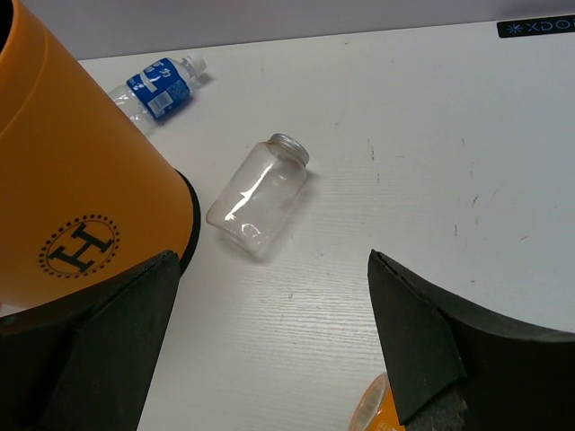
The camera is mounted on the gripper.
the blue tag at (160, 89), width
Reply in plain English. Just about 6.7 centimeters.
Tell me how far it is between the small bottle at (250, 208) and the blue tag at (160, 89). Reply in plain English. Approximately 25.0 centimeters.
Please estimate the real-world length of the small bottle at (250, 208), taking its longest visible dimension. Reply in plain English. My estimate is 12.7 centimeters.
